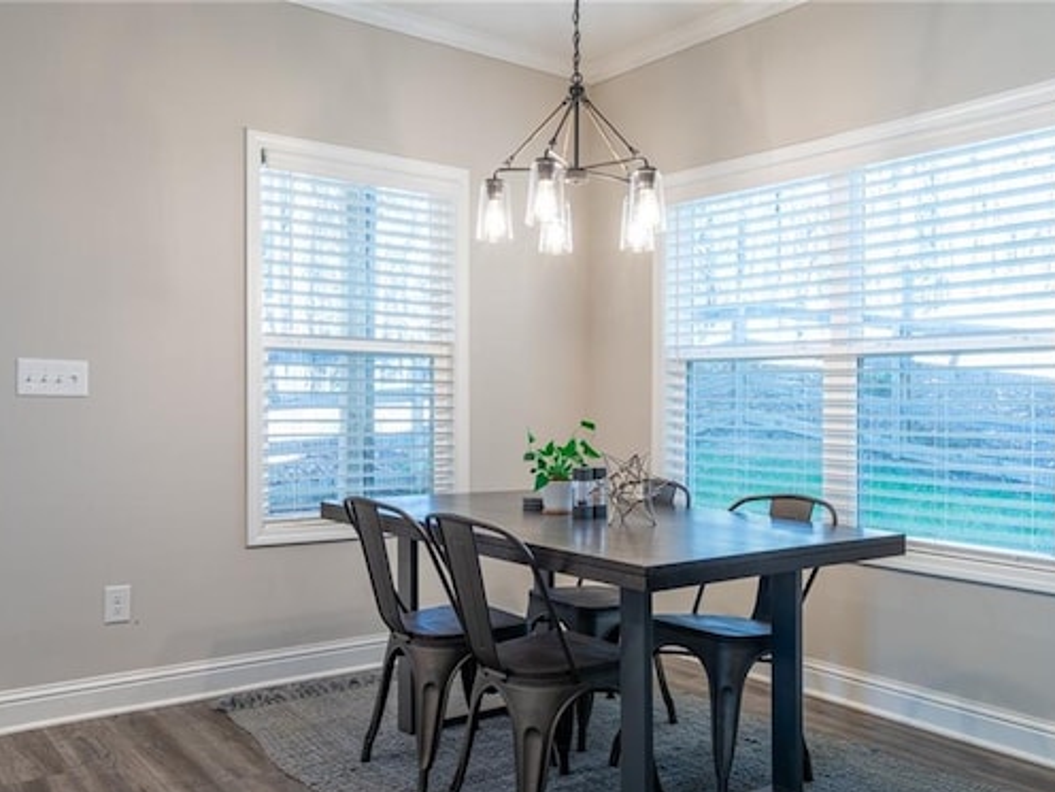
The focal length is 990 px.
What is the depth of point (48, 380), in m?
3.385
